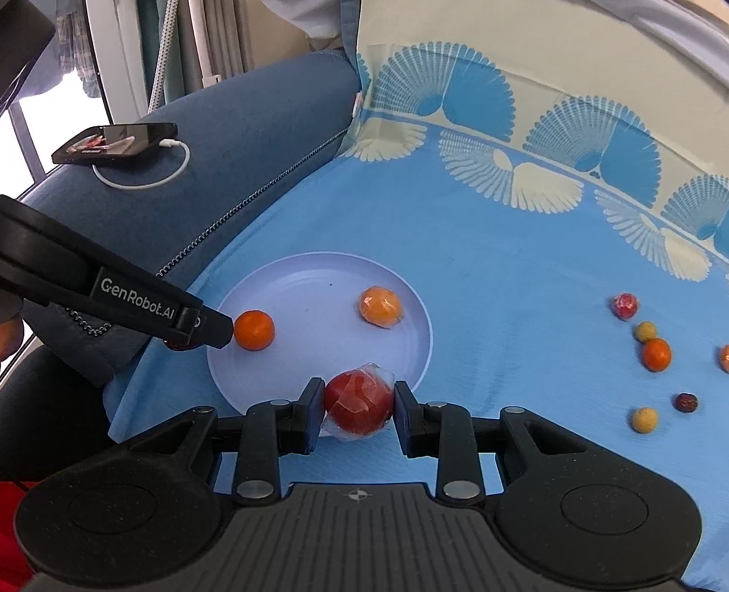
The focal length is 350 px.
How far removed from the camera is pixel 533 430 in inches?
3.14

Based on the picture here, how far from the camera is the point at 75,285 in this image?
0.071m

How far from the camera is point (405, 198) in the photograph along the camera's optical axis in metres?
0.487

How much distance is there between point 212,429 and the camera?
0.082 m

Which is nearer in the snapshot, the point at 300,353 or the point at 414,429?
the point at 414,429

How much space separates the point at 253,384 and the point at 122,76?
3.450ft

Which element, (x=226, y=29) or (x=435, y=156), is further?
(x=226, y=29)

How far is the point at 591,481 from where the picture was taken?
0.051 m

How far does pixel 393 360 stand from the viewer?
0.994 feet

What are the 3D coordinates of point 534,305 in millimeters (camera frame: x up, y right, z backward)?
(-9, 187, -354)

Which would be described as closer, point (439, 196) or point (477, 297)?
point (477, 297)

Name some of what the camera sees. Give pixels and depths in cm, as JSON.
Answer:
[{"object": "pale plate", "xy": [315, 283], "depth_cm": 36.1}, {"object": "tangerine", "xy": [253, 329], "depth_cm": 29.5}, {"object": "wrapped orange fruit", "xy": [380, 306], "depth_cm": 31.8}, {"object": "wrapped red fruit", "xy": [358, 401], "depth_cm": 12.5}]

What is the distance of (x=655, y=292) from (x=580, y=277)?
0.449 ft

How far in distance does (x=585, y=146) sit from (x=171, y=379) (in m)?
0.690

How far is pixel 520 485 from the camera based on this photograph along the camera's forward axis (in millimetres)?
55

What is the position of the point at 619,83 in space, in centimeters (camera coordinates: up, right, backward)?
(36.2, 43.0, -38.8)

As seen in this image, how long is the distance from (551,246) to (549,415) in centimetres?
24.7

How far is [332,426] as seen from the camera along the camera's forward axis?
0.414 feet
